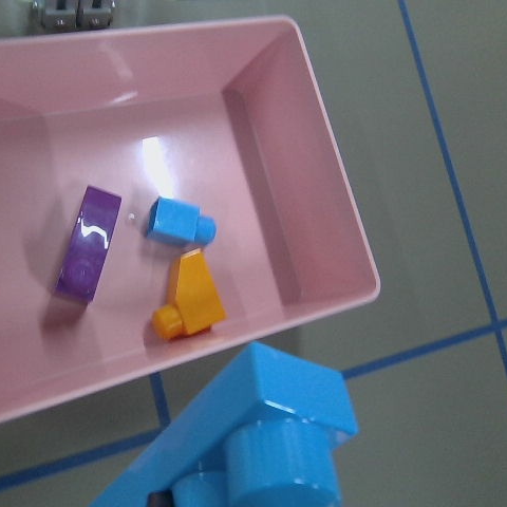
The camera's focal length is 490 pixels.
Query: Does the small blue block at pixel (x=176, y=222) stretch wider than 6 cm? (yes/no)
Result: No
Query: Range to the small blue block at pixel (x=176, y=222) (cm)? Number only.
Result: 42.9
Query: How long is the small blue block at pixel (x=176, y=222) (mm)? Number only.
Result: 62
